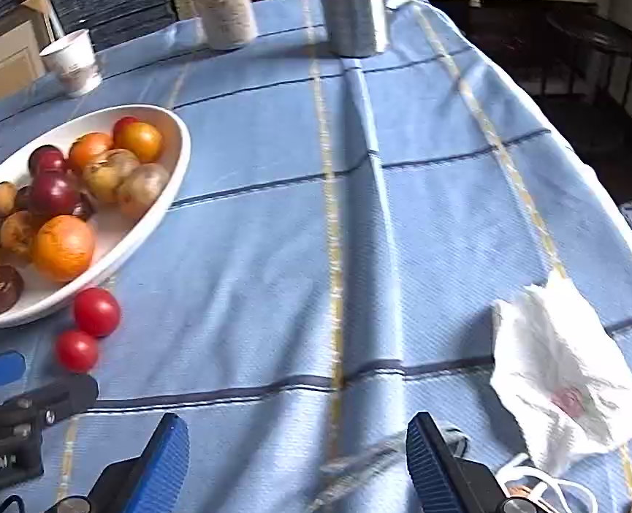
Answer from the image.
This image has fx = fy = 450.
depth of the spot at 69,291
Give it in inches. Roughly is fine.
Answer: The spot at 69,291 sits about 10 in away.
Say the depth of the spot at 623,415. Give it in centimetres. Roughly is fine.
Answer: Depth: 17 cm.
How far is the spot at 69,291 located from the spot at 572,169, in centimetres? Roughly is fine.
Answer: About 34 cm.
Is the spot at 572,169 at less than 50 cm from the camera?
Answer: yes
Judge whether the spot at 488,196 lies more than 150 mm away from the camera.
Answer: yes
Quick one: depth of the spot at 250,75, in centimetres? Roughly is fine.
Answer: Roughly 46 cm.
